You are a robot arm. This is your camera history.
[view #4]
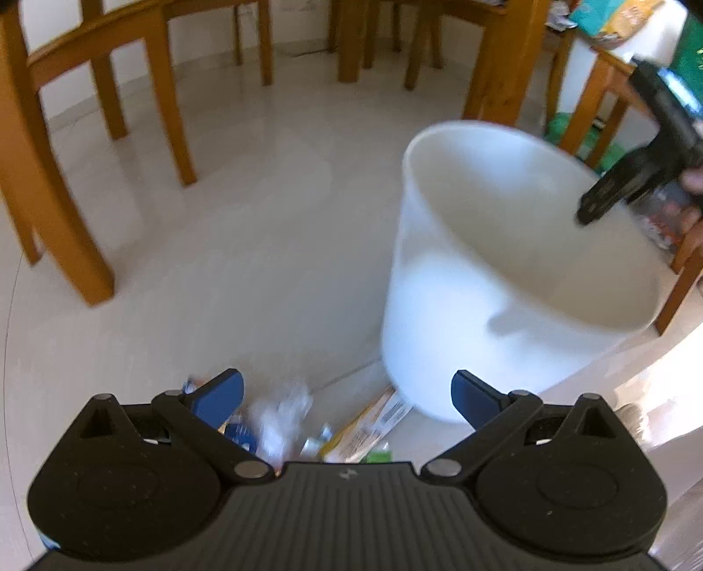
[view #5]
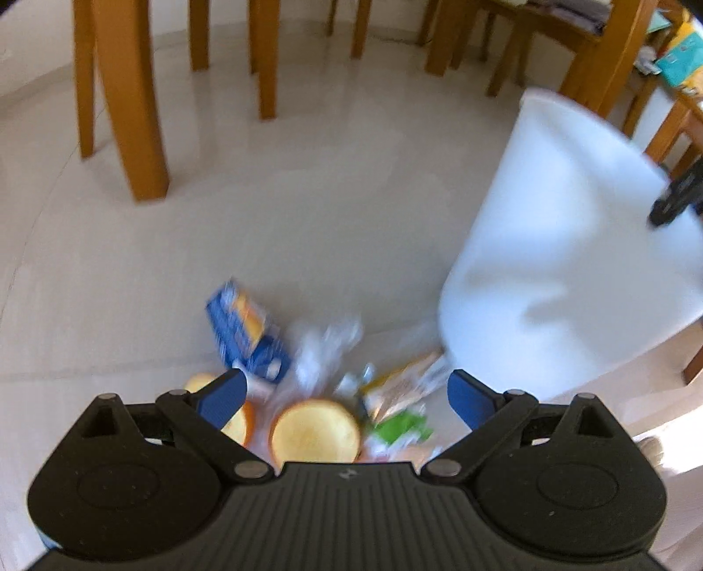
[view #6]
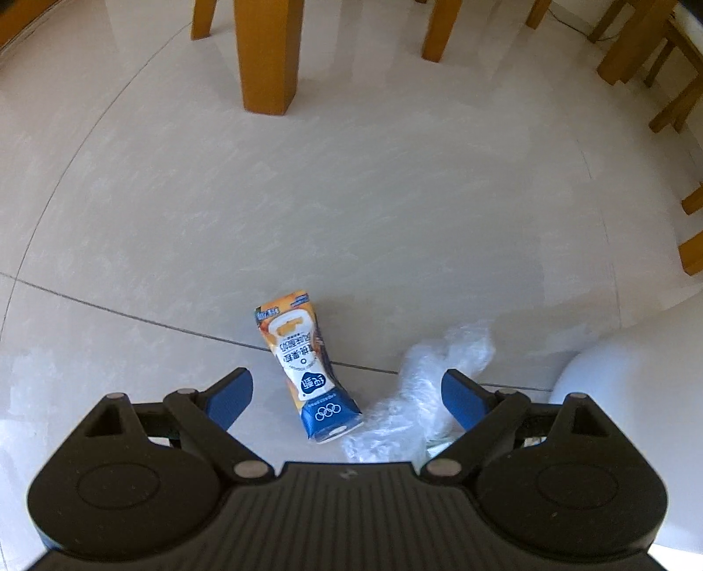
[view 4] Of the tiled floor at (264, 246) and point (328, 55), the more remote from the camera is point (328, 55).
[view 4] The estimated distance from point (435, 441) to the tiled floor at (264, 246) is 38.2 cm.
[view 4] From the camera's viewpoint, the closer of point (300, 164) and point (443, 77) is point (300, 164).
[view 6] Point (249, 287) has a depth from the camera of 32.0 cm.
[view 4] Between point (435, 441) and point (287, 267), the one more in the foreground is point (435, 441).
